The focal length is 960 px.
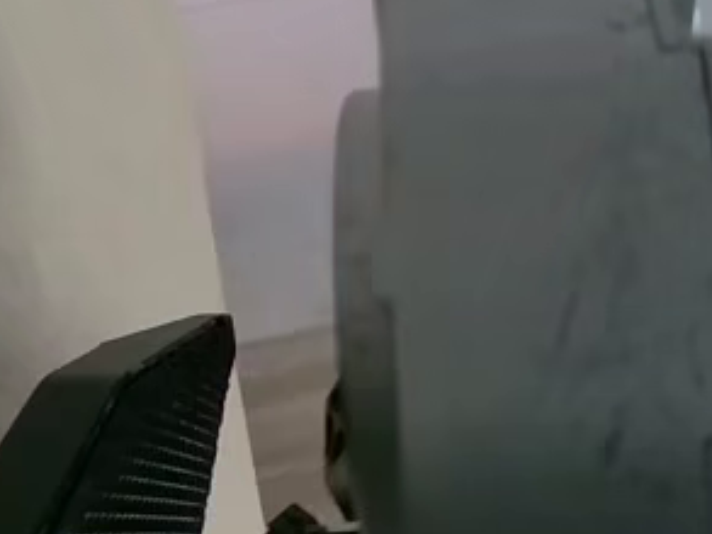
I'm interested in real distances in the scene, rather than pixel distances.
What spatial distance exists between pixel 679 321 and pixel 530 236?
1.4cm

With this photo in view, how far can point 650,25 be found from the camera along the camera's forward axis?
0.085 m

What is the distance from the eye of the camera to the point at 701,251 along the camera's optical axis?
79mm

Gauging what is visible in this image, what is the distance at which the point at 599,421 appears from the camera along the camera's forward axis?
0.077 m

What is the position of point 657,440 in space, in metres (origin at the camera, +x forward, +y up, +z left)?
(0.077, -0.014, -0.025)

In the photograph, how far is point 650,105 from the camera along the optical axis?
8.3 centimetres

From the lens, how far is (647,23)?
0.085 metres

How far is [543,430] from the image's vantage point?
7.6cm

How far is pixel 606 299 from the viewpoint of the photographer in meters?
0.079

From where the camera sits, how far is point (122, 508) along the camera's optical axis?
0.251ft

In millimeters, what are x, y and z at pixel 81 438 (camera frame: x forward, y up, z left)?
(72, -12, 20)

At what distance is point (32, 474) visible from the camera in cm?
7.0

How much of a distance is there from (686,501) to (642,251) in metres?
0.021

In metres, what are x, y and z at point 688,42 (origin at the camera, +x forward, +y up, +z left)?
(0.086, 0.021, -0.030)

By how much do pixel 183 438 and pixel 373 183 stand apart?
3.0cm
